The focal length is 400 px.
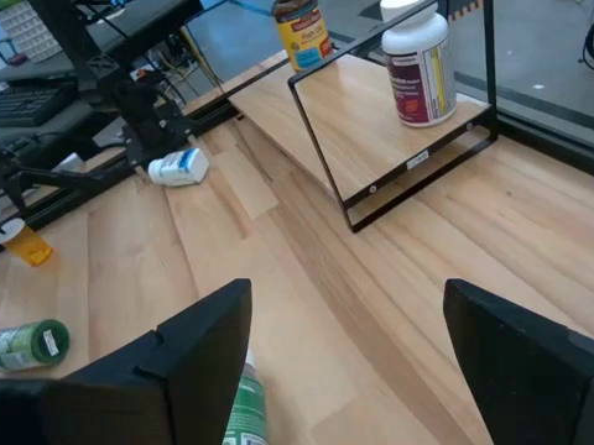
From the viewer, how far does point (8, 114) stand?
1024 mm

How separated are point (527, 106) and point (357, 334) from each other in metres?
1.84

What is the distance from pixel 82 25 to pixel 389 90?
461 millimetres

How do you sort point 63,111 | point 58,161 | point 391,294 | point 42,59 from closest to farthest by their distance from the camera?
point 391,294 < point 58,161 < point 63,111 < point 42,59

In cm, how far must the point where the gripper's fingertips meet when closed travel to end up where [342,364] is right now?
24.4

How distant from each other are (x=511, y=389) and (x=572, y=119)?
1.94m

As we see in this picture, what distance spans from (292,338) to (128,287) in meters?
0.25

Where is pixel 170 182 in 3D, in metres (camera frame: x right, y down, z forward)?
(-0.196, -0.062, 0.633)

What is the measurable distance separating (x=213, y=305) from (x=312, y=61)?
61.6 centimetres

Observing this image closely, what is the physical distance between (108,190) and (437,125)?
575 millimetres

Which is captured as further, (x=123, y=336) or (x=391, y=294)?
(x=123, y=336)

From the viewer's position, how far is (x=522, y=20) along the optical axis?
2309 millimetres

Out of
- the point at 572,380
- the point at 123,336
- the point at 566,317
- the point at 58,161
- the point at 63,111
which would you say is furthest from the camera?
the point at 63,111

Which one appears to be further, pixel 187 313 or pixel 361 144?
pixel 361 144

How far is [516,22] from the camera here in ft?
7.61

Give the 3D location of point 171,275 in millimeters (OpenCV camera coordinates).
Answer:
(-152, 64, 496)

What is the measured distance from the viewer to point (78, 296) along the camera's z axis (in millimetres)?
537

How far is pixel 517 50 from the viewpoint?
212.0 centimetres

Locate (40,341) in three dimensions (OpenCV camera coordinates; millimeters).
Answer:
(-277, 129, 443)

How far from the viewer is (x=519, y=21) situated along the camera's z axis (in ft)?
7.60

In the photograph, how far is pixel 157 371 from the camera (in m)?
0.06

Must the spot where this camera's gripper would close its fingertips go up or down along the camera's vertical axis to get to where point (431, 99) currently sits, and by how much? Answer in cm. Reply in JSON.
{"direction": "up", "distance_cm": 14.5}

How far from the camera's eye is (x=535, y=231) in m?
0.35

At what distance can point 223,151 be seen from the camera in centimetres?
67.4

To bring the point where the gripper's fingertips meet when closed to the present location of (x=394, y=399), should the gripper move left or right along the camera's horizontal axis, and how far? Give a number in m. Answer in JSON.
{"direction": "right", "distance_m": 0.057}

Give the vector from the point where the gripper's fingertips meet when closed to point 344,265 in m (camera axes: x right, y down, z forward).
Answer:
(0.033, 0.024, 0.296)

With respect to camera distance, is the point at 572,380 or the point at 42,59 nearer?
the point at 572,380
